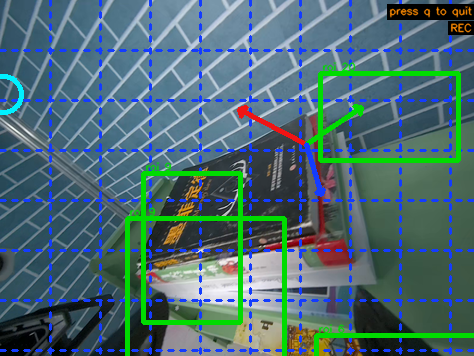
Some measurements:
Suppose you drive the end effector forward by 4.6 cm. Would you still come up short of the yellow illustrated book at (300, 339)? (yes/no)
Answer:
Yes.
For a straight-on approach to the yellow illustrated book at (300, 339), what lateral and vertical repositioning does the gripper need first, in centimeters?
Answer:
right: 6.6; down: 23.0
